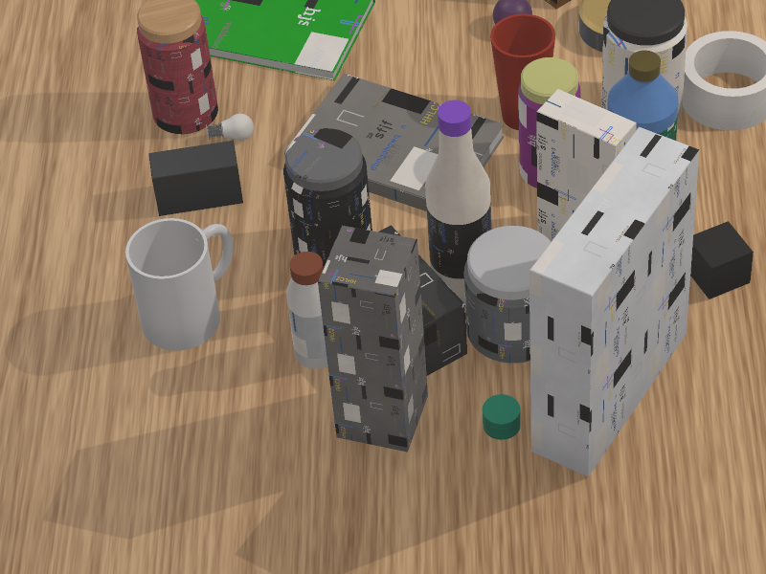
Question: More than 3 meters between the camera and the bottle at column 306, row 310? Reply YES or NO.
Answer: NO

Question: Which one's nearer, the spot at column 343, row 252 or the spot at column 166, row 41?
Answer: The spot at column 343, row 252

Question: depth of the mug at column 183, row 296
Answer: 2.02 meters

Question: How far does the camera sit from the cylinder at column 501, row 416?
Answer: 1.97 meters

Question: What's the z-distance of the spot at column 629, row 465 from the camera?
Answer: 1.95 meters

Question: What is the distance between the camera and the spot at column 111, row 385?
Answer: 2.05 meters

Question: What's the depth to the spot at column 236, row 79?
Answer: 2.32 meters

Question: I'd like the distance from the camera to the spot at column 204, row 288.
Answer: 2.03 meters

